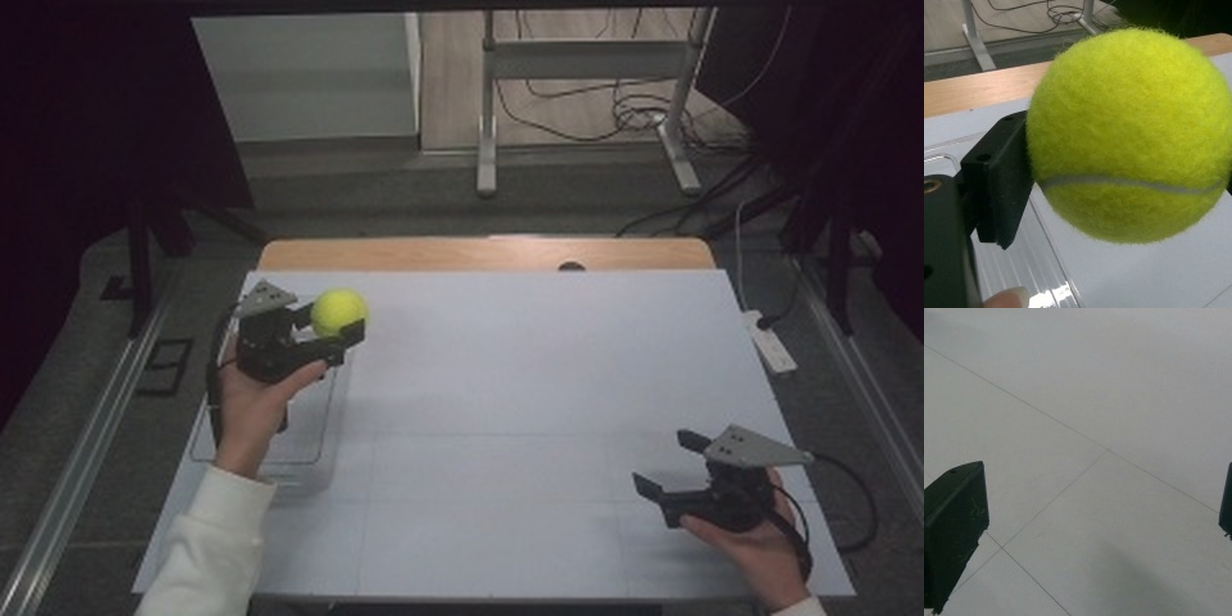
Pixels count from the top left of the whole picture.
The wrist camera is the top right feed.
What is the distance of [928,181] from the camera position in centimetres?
8.0

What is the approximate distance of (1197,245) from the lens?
243mm

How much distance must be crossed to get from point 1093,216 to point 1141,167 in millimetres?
22

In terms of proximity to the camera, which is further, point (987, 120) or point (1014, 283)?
point (987, 120)

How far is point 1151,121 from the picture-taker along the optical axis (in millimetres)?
71

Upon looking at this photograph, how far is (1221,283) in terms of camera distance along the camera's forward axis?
0.222 metres

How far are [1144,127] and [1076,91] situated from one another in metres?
0.021

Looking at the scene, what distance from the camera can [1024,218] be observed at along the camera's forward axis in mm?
250

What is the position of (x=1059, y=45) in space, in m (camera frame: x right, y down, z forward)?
(-0.114, -0.693, 1.794)

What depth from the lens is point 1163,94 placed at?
7.1 cm

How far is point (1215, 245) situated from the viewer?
0.801ft

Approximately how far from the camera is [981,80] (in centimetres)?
41.5

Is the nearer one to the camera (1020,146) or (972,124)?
(1020,146)

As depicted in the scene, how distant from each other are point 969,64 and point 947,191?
1646 millimetres

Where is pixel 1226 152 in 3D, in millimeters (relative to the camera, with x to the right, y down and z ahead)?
(44, -1, 79)

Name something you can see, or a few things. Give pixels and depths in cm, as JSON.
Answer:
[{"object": "ball", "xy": [1133, 132], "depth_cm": 7.2}]
